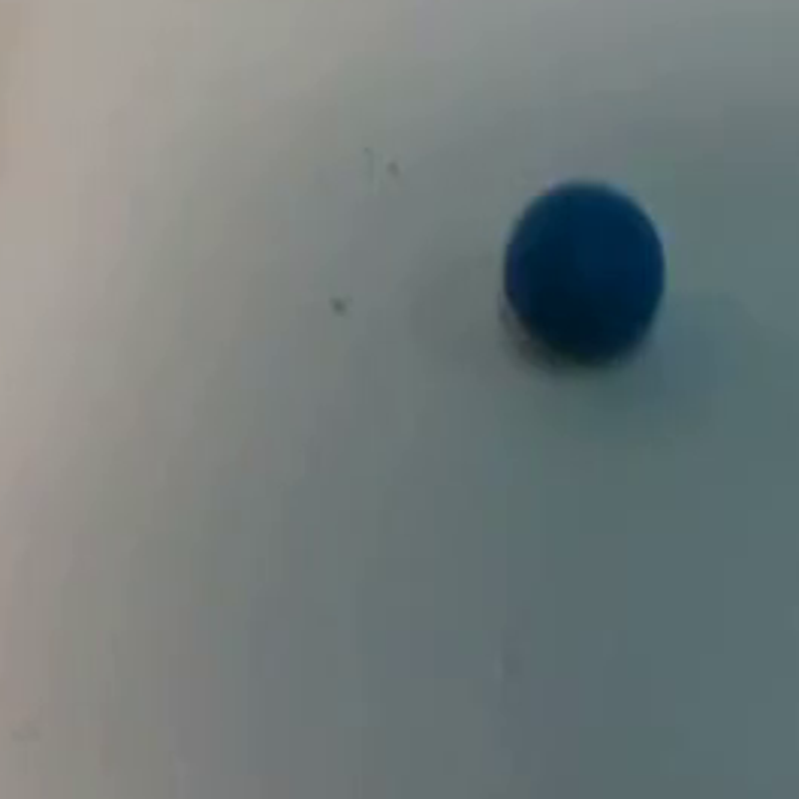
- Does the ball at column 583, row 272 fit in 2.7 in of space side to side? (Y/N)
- Y.
